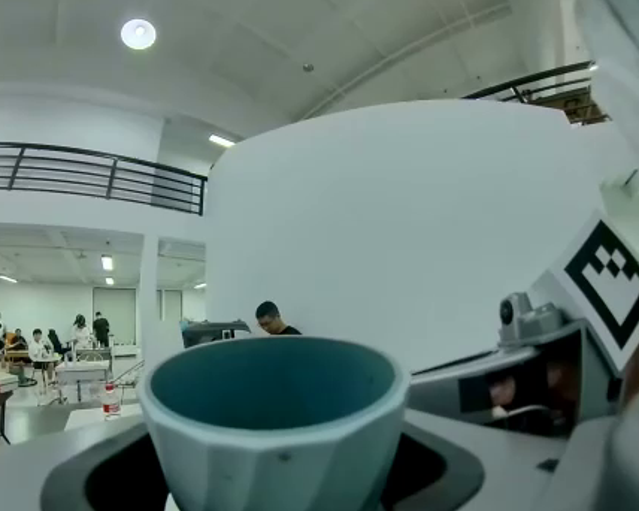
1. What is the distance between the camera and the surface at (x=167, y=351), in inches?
22.5 inches.
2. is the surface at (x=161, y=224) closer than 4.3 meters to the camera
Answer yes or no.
Yes.
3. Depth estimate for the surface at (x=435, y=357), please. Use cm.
112.9 centimeters.
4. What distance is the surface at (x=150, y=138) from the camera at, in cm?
314.3 centimeters.
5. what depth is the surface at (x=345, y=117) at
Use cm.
181.7 centimeters.
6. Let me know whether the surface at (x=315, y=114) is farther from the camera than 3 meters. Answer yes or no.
Yes.
